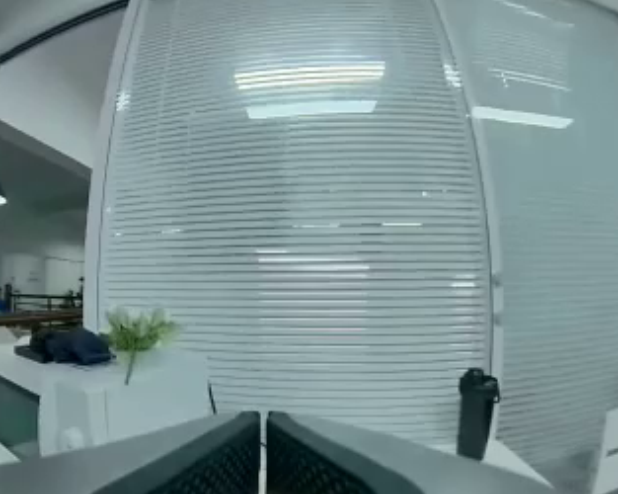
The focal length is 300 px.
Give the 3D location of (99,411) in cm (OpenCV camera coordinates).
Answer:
(-28.3, 22.5, 31.2)

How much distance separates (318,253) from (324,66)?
569 mm

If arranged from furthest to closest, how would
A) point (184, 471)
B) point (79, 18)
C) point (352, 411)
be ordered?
1. point (79, 18)
2. point (352, 411)
3. point (184, 471)

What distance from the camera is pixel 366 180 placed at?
0.777 metres

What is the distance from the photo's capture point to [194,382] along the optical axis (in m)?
0.539

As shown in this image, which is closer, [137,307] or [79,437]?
[79,437]

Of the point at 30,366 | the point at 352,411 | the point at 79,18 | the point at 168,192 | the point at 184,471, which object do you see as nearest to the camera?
the point at 184,471

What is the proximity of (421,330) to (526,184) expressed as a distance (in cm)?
50.2

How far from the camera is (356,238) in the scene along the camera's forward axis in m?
0.752

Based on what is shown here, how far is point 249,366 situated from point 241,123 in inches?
26.60

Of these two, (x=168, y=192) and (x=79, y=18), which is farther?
(x=79, y=18)

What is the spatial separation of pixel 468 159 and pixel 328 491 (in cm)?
88.4

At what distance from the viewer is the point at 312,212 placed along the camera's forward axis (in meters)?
0.770

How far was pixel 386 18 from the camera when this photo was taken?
0.875 metres

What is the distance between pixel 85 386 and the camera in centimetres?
32.1

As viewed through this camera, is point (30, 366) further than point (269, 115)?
No

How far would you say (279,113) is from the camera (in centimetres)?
82.3

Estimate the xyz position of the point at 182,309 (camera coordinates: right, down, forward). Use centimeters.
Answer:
(-33.6, 16.5, 73.7)

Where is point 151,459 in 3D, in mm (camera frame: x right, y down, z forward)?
(-39, 53, 58)

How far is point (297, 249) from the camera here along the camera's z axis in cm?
75.5

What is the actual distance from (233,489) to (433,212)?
777 millimetres

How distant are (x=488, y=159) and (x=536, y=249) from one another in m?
0.272

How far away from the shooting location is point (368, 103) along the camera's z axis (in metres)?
0.815
